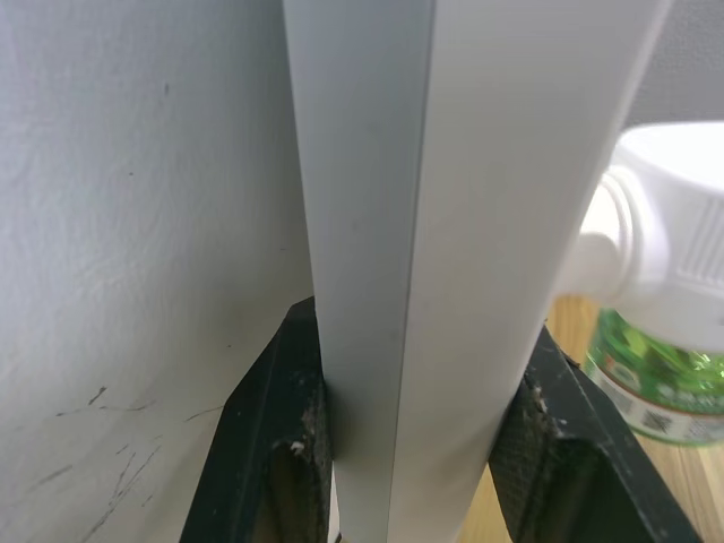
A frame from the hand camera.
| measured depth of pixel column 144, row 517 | 88 millimetres. |
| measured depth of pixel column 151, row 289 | 74 millimetres. |
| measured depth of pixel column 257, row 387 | 68 millimetres. |
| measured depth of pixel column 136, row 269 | 71 millimetres. |
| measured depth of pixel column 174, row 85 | 66 millimetres. |
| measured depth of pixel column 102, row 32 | 57 millimetres. |
